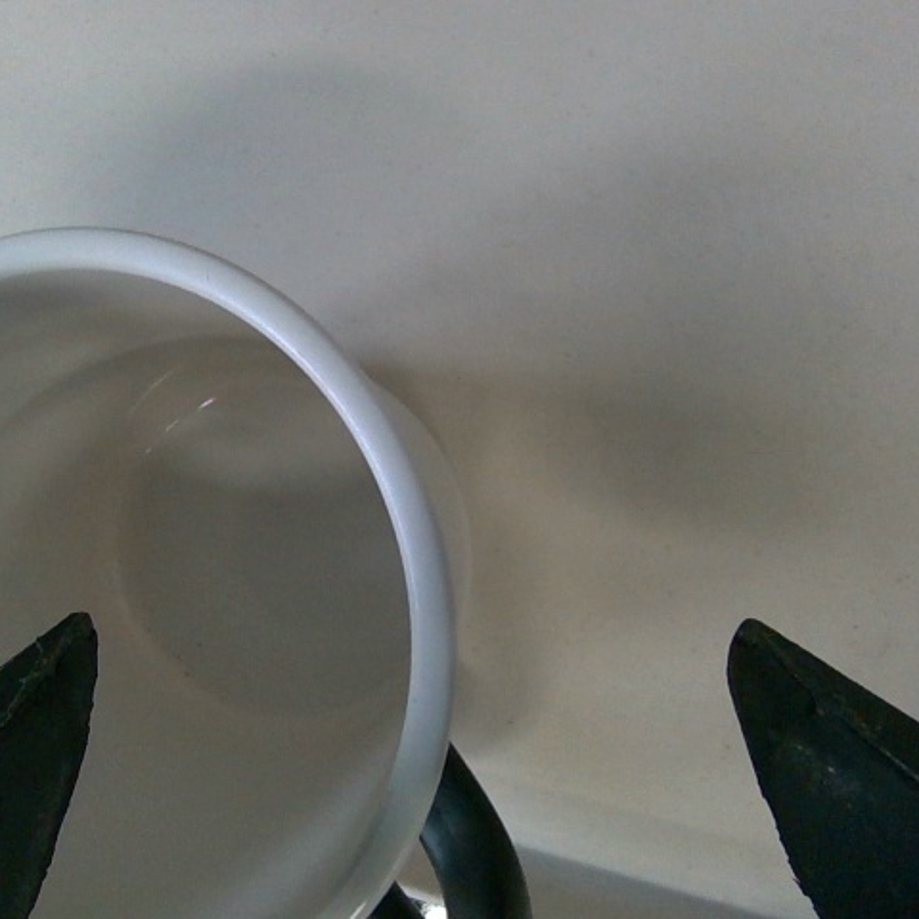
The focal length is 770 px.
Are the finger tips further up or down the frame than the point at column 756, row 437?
down
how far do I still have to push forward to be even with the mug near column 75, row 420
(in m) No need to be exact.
0.06 meters
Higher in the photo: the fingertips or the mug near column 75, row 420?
the mug near column 75, row 420
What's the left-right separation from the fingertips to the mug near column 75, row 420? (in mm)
left by 62 millimeters
